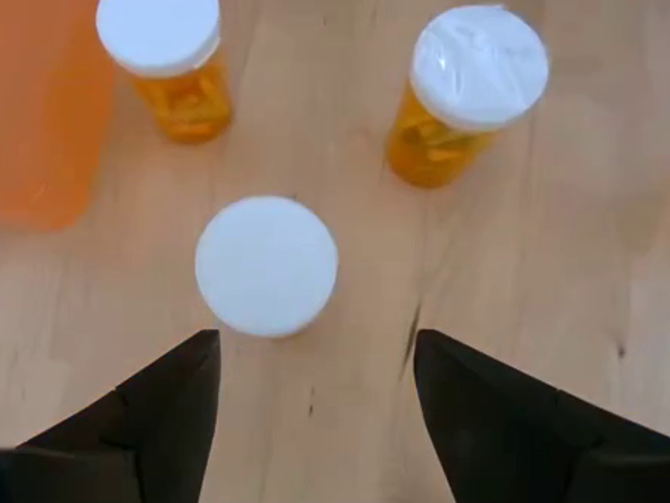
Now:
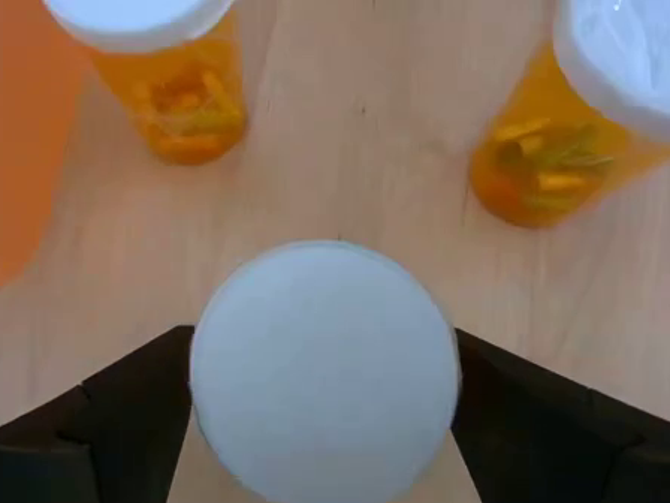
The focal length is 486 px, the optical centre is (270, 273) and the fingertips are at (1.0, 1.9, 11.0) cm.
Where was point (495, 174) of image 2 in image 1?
[401, 151]
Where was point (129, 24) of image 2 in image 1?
[156, 61]
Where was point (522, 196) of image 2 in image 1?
[419, 166]
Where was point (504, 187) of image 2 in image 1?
[407, 160]
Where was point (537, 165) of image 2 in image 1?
[429, 144]
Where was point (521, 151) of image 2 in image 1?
[419, 134]
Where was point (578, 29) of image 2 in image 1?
[417, 65]
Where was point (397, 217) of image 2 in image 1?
[334, 181]
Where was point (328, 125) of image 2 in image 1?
[290, 114]
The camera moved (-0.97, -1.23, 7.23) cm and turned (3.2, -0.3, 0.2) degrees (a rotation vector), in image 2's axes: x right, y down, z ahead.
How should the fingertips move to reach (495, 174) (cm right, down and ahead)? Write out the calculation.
In image 1: (401, 151)
Lens distortion: small
Corrected for the turn = (401, 151) rotated by (-3.2, 0.3, -0.2) degrees = (402, 179)
Parallax in x = 402 − 495 = -93 px
Pixels from centre = 402 − 270 = 132 px
Depth = (focal length × move right − pixels from centre × move ahead) ÷ parallax = (486 × (-0.97) − 132 × 7.23) ÷ (-93) = (-471.42 − 954.36) ÷ (-93) = -1425.78 ÷ (-93) = 15.3 cm
Right of the camera = (x − centre x) × depth ÷ focal length = (495 − 270) × 15.3 ÷ 486 = 7.1 cm
Down from the camera = (y − centre y) × depth ÷ focal length = (174 − 273) × 15.3 ÷ 486 = -3.1 cm
Offset = (right, down, depth) − fingertips = (7.1, -3.1, 15.3) − (1.0, 1.9, 11.0) = (6.1, -5.0, 4.3) cm
Between the fingers? no
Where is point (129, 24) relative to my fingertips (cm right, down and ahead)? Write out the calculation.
In image 1: (156, 61)
Lens distortion: small
Corrected for the turn = (156, 61) rotated by (-3.2, 0.3, -0.2) degrees = (161, 93)
Parallax in y = 93 − 24 = 69 px
Pixels from centre = 93 − 273 = -180 px
Depth = (focal length × move down − pixels from centre × move ahead) ÷ parallax = (486 × (-1.23) − (-180) × 7.23) ÷ 69 = (-597.78 − (-1301.4)) ÷ 69 = 703.62 ÷ 69 = 10.2 cm
Right of the camera = (x − centre x) × depth ÷ focal length = (129 − 270) × 10.2 ÷ 486 = -3.0 cm
Down from the camera = (y − centre y) × depth ÷ focal length = (24 − 273) × 10.2 ÷ 486 = -5.2 cm
Offset = (right, down, depth) − fingertips = (-3.0, -5.2, 10.2) − (1.0, 1.9, 11.0) = (-4.0, -7.1, -0.8) cm
Between the fingers? no
